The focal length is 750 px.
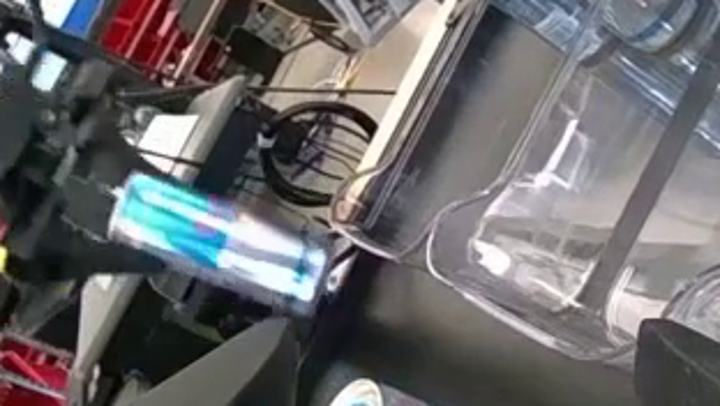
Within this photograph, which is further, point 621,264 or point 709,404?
point 621,264

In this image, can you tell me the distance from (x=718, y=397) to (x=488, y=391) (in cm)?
38.0

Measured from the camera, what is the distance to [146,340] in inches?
39.28

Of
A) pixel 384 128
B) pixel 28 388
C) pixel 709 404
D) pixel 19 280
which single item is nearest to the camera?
pixel 709 404

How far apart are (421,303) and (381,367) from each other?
0.061 metres

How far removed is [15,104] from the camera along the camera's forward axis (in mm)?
443

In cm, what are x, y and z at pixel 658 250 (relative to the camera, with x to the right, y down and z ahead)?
(15.3, 2.4, 37.7)

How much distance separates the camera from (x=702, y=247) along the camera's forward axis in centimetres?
35.0

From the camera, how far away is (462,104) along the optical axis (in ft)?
2.264

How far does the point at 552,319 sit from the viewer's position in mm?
427

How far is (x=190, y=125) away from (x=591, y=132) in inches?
31.46

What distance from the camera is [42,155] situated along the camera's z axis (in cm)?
46.7

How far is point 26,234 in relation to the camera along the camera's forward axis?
17.59 inches

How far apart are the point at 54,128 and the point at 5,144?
0.131 ft

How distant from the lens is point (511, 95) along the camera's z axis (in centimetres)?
61.0

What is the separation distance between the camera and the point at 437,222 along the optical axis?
24.13 inches

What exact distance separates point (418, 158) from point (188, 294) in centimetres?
24.7

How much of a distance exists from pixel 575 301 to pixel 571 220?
60mm

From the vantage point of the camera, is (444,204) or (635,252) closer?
(635,252)

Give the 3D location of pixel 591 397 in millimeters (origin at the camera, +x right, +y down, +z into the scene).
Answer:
(117, 98, 368)

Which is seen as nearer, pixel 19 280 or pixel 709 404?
pixel 709 404

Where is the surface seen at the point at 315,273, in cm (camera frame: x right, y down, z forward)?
(-3.0, 4.8, 50.7)

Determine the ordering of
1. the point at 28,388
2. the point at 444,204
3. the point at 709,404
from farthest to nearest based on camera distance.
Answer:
the point at 28,388 > the point at 444,204 > the point at 709,404
